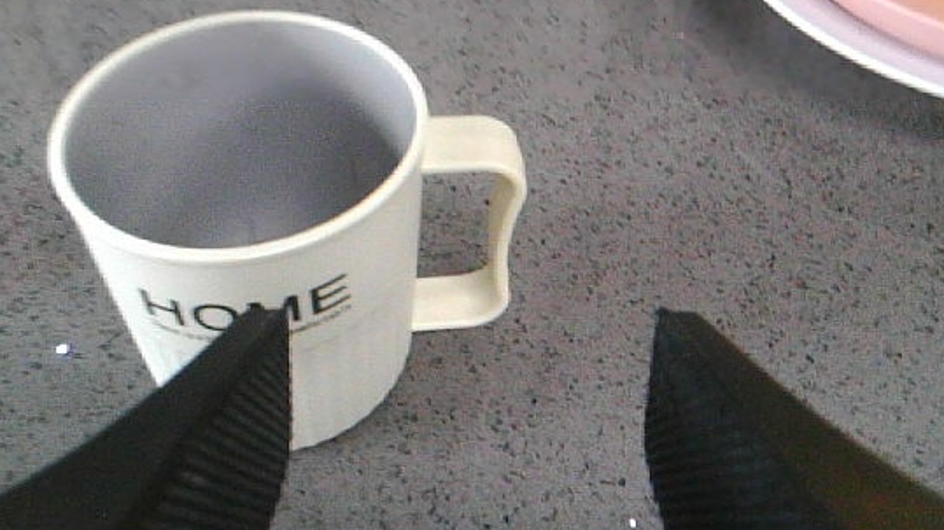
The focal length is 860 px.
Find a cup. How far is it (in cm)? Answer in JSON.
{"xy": [239, 160], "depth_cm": 25.5}
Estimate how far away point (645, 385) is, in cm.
10.9
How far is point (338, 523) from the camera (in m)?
0.233
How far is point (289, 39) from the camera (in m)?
0.229
